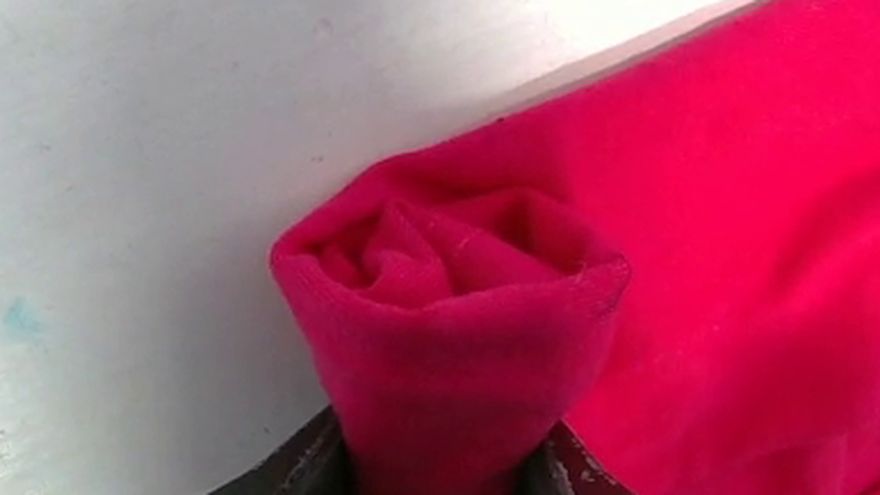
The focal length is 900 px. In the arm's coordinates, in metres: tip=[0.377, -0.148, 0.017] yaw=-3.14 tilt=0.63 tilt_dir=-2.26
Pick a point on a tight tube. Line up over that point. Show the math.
Tight tube: at (452, 297)
Where the gripper would land: (437, 419)
Gap right in the picture ~ -0.001 m
Gap up in the picture ~ 0.025 m
Picture right, in the arm's axes = (cos(yaw), sin(yaw)) = (cos(-3.14), sin(-3.14)) = (-1.000, -0.002)
Picture up, in the arm's axes = (-sin(yaw), cos(yaw)) = (0.002, -1.000)
Move = gap right * picture right + gap up * picture up = -0.001 * (-1.000, -0.002) + 0.025 * (0.002, -1.000) = (0.001, -0.025) m
New position = tip + move = (0.377, -0.148) + (0.001, -0.025) = (0.378, -0.173) m
Length of the move = sqrt(0.001**2 + (-0.025)**2) = 0.025 m
Lined up before moving (within 0.02 m)? 0.025 >= 0.02, so no
